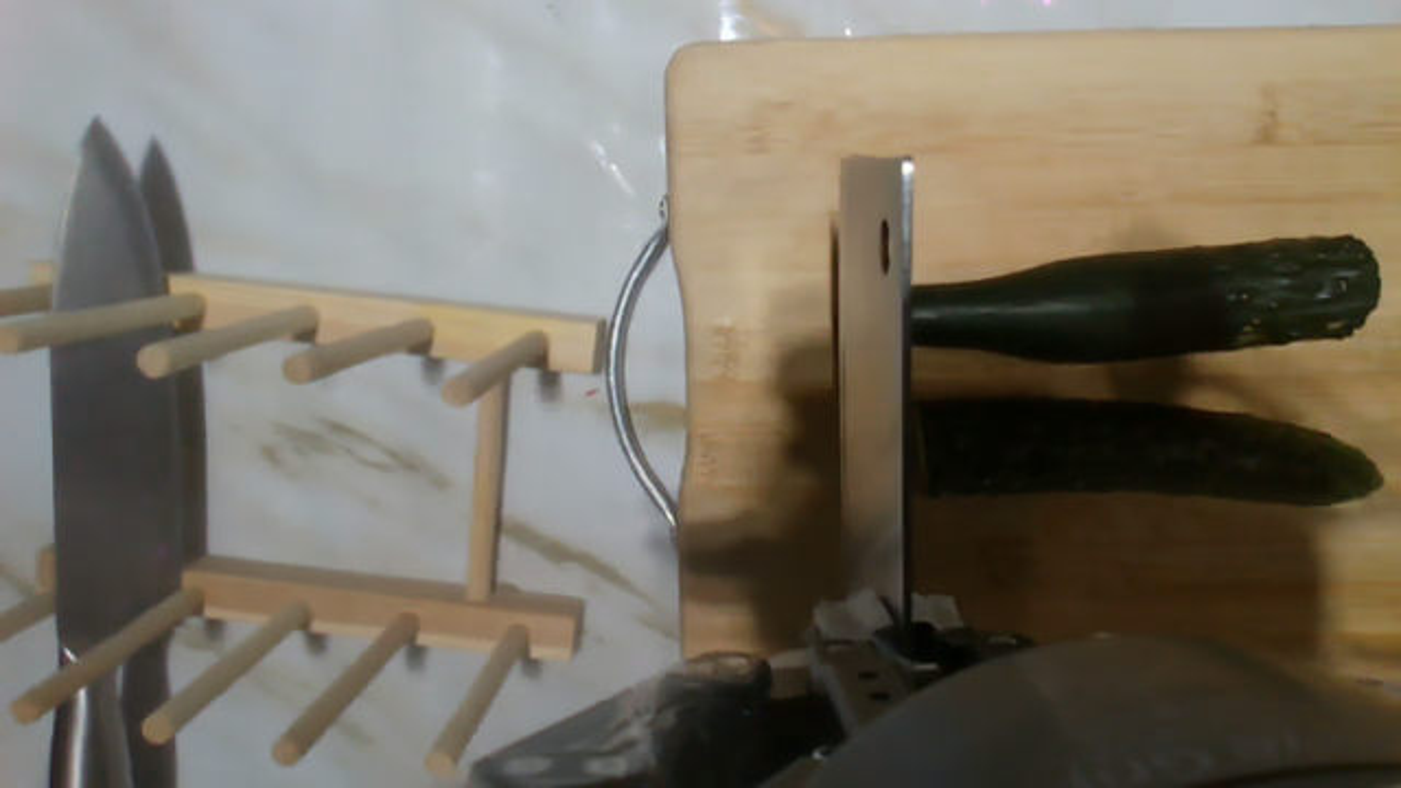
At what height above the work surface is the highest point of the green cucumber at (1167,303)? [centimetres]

5.3 cm

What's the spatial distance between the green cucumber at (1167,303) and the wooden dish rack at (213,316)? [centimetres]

33.3 cm

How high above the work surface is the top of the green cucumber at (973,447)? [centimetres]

4.8 cm

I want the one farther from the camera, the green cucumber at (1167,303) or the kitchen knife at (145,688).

the kitchen knife

